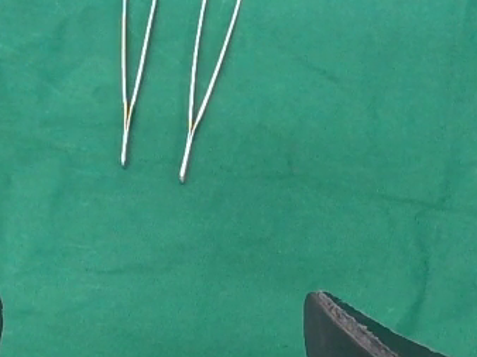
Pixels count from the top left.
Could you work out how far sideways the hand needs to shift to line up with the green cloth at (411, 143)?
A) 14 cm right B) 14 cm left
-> A
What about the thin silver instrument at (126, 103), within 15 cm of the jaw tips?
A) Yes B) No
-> B
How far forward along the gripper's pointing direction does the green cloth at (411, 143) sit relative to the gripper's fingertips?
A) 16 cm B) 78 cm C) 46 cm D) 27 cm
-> A
